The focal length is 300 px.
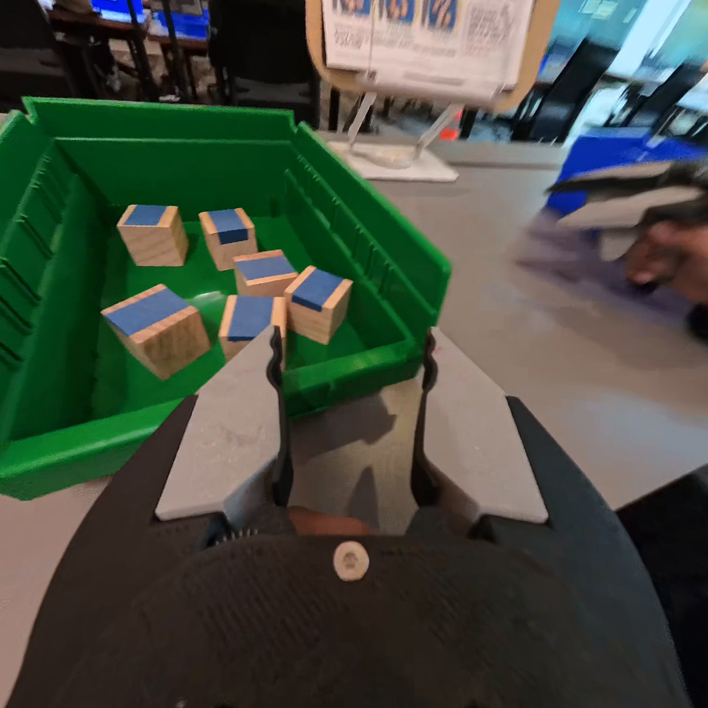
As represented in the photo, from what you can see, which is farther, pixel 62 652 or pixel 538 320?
pixel 538 320

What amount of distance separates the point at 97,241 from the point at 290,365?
213mm

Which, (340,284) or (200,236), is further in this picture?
(200,236)

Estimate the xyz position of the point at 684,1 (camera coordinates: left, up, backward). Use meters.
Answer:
(-4.800, 5.116, -4.308)

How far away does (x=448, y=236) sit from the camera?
395 mm

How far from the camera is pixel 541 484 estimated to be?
0.066m

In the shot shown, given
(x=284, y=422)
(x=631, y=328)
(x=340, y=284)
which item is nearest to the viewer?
(x=284, y=422)

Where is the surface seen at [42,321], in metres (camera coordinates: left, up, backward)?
(0.168, 0.017, -0.160)

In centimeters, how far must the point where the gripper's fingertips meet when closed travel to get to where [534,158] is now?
83.9

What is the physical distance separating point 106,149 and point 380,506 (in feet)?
1.203

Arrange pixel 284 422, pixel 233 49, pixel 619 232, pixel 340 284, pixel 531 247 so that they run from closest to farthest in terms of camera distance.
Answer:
pixel 284 422 < pixel 340 284 < pixel 619 232 < pixel 531 247 < pixel 233 49

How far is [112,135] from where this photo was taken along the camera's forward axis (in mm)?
259

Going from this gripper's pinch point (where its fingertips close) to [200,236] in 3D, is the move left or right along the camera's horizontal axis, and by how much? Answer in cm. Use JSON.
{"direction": "left", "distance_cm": 16.1}

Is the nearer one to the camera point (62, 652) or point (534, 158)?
point (62, 652)

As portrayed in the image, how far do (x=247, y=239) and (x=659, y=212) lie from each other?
359mm

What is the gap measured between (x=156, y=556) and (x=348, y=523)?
0.122 metres

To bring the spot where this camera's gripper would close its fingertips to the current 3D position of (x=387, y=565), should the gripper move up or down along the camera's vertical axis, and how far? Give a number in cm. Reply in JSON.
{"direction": "down", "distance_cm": 5.0}

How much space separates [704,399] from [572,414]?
14.0cm

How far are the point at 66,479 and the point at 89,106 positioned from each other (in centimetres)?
29.5

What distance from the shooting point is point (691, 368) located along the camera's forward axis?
28.6 centimetres

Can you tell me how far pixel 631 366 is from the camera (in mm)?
275

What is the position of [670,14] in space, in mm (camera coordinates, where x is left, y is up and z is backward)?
(-4694, 5038, -4404)

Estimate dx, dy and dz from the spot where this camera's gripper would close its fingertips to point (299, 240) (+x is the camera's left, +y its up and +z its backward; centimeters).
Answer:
(6.1, 11.2, -18.0)

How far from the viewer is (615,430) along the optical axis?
0.226 metres

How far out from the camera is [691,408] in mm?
251

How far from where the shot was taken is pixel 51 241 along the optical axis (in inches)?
7.73

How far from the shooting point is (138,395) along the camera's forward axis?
0.190m
